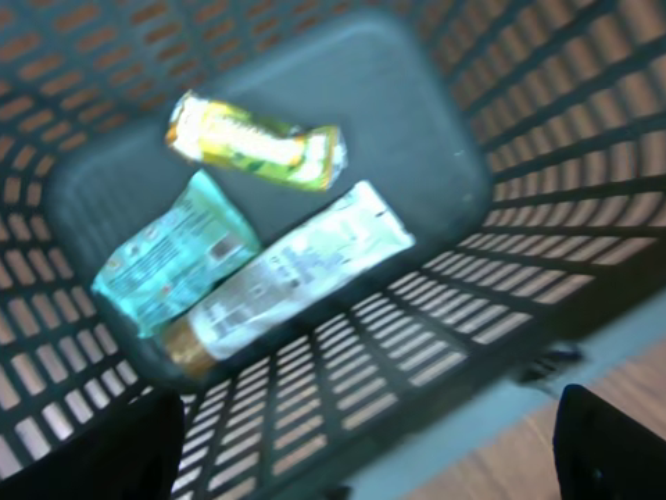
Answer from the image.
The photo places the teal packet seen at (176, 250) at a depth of 0.381 meters.
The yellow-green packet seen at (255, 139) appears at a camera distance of 0.357 meters.
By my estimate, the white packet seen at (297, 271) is 0.375 meters from the camera.
